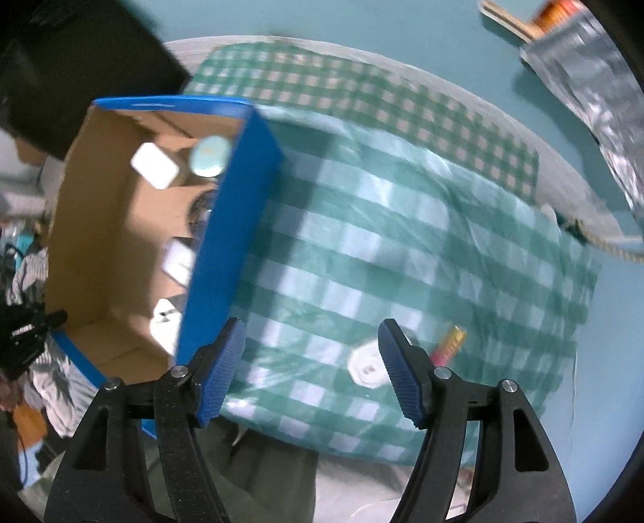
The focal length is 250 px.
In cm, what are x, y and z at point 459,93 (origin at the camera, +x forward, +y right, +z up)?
(47.4, 40.3, 45.7)

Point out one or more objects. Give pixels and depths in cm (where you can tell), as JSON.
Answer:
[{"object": "pink-gold battery", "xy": [449, 344], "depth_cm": 22.7}, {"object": "white plug", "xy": [364, 368], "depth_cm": 22.5}, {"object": "silver foil bag", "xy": [596, 81]}, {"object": "box", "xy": [226, 250], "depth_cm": 19.3}]

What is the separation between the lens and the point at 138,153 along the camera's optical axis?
0.607 feet

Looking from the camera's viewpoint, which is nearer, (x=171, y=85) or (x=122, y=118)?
(x=122, y=118)

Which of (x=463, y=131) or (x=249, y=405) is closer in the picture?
(x=249, y=405)

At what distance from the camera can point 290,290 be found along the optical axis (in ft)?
0.82

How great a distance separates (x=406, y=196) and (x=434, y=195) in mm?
32

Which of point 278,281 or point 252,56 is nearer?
point 278,281

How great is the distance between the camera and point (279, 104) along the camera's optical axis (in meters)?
0.58

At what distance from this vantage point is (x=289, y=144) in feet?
0.80

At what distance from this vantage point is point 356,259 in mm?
242

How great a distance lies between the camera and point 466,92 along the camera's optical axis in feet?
1.51

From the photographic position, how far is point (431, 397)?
0.205 ft

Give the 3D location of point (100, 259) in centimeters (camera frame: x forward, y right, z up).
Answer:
(25.7, -29.8, 0.2)

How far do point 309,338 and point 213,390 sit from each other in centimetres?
18.6

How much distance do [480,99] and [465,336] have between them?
25.21 inches

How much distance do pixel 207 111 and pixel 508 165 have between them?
74.7 cm

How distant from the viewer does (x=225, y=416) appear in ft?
0.86
